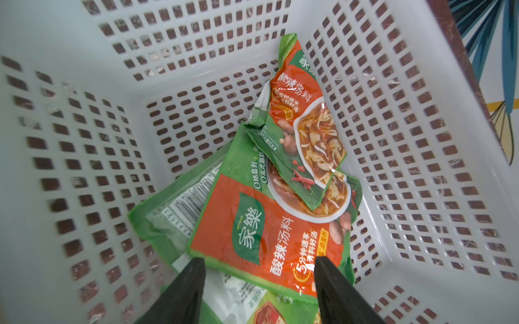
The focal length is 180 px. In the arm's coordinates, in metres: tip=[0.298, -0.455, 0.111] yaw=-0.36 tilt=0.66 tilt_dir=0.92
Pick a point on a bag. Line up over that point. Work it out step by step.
Bag: pixel (260, 236)
Going straight down, the gripper lands at: (246, 240)
Offset right in the picture ~ 0.012 m
Offset up in the picture ~ 0.001 m
Picture right, in the arm's axes = (cos(yaw), sin(yaw)) = (cos(-0.36), sin(-0.36)) = (0.936, -0.352)
Picture up, in the arm's axes = (-sin(yaw), cos(yaw)) = (0.352, 0.936)
Move = offset right * picture right + offset up * picture up = 0.012 * (0.936, -0.352) + 0.001 * (0.352, 0.936) = (0.012, -0.003) m
Goal = tip + move = (0.298, -0.455) + (0.012, -0.003) = (0.310, -0.458) m
Length of the move = sqrt(0.012**2 + (-0.003)**2) = 0.012 m
Lined up before moving (within 0.02 m)? 0.012 < 0.02, so yes
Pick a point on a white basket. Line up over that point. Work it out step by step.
White basket: pixel (435, 253)
Going straight down, the gripper lands at: (246, 240)
Offset right in the picture ~ 0.176 m
Offset up in the picture ~ -0.018 m
Picture right, in the arm's axes = (cos(yaw), sin(yaw)) = (cos(-0.36), sin(-0.36)) = (0.936, -0.352)
Picture up, in the arm's axes = (-sin(yaw), cos(yaw)) = (0.352, 0.936)
Move = offset right * picture right + offset up * picture up = 0.176 * (0.936, -0.352) + (-0.018) * (0.352, 0.936) = (0.158, -0.079) m
Goal = tip + move = (0.298, -0.455) + (0.158, -0.079) = (0.456, -0.534) m
Length of the move = sqrt(0.158**2 + (-0.079)**2) = 0.177 m
Lined up before moving (within 0.02 m)? 0.177 >= 0.02, so no
